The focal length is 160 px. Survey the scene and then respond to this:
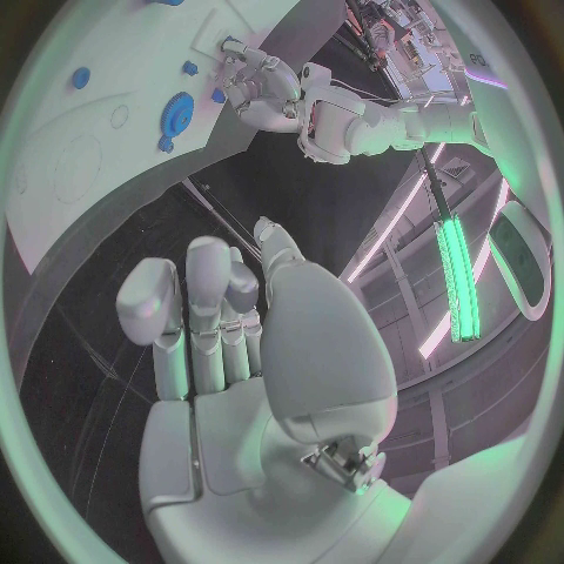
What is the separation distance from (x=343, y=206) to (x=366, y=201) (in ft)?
0.753

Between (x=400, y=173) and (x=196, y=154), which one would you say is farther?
(x=400, y=173)

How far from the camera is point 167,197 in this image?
2.144ft

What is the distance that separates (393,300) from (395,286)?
20.9 centimetres

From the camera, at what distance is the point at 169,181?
28.7 centimetres

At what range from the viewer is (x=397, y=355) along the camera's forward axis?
1.920m

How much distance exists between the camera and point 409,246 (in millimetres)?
2445

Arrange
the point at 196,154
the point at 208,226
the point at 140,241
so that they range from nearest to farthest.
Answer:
the point at 196,154, the point at 140,241, the point at 208,226

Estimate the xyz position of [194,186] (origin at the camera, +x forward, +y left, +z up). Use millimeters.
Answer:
(868, 524, 489)

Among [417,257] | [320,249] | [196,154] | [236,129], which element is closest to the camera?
[196,154]

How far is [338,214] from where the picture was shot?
1257mm

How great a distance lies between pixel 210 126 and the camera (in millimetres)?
279

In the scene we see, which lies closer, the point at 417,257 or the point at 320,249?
the point at 320,249

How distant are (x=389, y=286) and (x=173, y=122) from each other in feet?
10.565

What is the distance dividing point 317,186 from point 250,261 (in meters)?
0.732

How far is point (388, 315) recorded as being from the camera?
93.00 inches

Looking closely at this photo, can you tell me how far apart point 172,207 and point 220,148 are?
0.424m

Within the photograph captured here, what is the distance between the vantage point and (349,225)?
1.303m

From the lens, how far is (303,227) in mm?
1287

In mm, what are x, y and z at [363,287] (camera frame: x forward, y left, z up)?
(2877, -1739, -94)

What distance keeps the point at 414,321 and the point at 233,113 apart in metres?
2.494

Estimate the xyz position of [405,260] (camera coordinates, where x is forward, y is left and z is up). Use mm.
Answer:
(2467, -2522, 329)

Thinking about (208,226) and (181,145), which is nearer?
(181,145)
